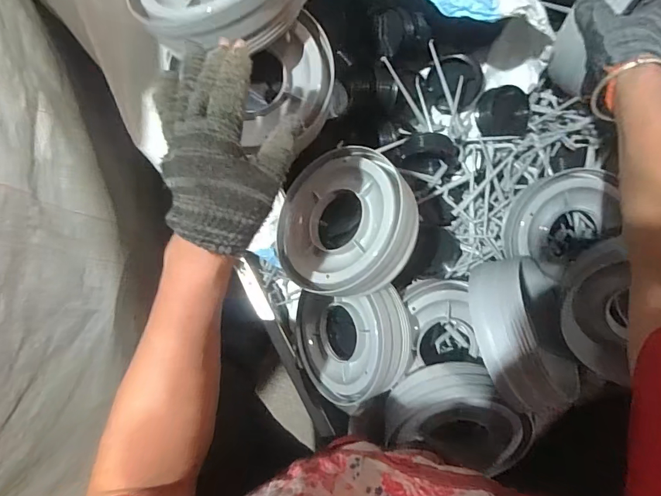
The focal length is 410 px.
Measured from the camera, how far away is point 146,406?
0.984ft

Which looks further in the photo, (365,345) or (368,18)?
(368,18)

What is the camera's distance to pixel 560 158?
22.63 inches

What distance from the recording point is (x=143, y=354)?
1.010 ft

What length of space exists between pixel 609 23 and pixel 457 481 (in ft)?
1.450

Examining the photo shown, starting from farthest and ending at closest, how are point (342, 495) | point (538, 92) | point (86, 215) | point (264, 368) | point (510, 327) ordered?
point (264, 368), point (538, 92), point (86, 215), point (510, 327), point (342, 495)

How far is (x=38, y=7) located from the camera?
0.506 meters

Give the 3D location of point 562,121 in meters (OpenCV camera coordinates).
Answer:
(0.314, -0.171, 0.561)

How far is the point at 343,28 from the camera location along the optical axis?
1.706ft

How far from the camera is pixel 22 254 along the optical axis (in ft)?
1.423

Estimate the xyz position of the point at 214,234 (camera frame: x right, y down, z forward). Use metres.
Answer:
(-0.081, -0.009, 0.291)

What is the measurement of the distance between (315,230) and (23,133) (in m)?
0.325

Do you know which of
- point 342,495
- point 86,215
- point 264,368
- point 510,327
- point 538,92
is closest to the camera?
point 342,495

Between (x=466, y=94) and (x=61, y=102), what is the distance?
1.626ft

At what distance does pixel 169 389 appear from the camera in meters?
0.303

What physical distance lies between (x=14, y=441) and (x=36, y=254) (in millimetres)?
231

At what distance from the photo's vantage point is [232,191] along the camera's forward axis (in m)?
0.285

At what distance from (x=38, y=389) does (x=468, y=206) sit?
57.4 centimetres

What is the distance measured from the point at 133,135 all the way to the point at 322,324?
0.308 metres

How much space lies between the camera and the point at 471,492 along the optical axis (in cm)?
30.4

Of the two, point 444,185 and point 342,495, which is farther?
point 444,185

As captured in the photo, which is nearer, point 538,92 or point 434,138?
point 434,138

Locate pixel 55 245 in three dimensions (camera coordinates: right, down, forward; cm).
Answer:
(-31.1, -0.3, 46.9)
